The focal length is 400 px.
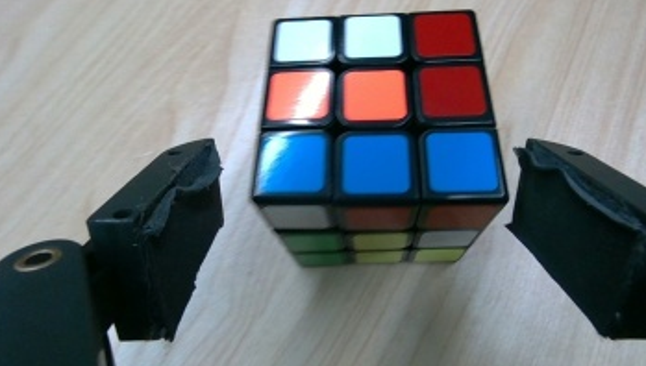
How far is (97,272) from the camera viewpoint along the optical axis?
0.226 ft

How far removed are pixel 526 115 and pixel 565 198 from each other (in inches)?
3.26

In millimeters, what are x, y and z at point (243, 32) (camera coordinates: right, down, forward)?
(-37, -70, 186)

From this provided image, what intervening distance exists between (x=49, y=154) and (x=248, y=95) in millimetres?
86

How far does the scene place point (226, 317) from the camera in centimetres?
13.5

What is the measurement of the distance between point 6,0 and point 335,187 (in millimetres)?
232

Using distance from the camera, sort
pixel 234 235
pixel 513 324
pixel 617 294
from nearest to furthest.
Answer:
pixel 617 294 < pixel 513 324 < pixel 234 235

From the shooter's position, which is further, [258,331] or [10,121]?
[10,121]

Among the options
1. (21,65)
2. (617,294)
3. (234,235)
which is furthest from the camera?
(21,65)

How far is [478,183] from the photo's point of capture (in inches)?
3.30

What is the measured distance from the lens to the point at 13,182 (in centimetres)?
16.6

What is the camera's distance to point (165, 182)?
7.8 centimetres

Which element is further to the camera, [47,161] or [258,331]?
[47,161]

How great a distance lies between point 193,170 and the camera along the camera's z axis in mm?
88

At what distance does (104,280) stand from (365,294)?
8.3 centimetres

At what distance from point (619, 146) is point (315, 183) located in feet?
0.408

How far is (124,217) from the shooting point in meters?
0.070

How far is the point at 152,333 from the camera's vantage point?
73mm

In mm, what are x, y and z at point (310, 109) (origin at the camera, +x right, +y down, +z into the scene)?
(-3, -16, 87)

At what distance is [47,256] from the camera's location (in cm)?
6.8

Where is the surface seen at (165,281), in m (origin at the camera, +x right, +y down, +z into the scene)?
(-0.029, 0.018, 0.075)

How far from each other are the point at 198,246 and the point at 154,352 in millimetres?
67

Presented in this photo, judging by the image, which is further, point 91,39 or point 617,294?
point 91,39
